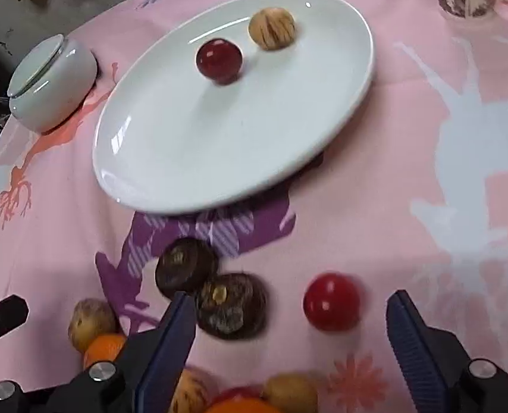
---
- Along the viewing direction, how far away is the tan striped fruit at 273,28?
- 29.2 cm
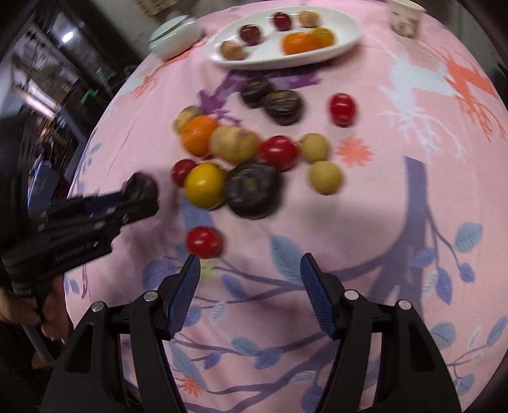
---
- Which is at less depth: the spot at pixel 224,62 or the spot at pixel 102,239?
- The spot at pixel 102,239
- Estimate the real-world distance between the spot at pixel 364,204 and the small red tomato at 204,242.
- 13.3 cm
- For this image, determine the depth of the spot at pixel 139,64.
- 96.8 cm
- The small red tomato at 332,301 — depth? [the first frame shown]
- 17.4 cm
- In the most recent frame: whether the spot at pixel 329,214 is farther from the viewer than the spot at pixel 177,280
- Yes
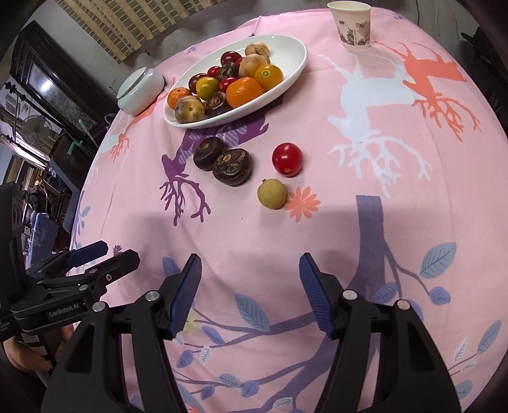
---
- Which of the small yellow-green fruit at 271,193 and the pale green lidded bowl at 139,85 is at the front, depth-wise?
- The small yellow-green fruit
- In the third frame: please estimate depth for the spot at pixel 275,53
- 26.5 cm
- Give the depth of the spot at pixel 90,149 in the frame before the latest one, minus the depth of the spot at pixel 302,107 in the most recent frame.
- 11.7 cm
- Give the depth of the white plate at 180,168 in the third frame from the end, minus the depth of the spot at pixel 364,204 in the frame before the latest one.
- 15.2 cm
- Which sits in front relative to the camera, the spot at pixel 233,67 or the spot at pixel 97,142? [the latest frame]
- The spot at pixel 233,67
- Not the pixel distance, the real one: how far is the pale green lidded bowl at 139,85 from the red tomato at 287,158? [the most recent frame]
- 42.2 cm
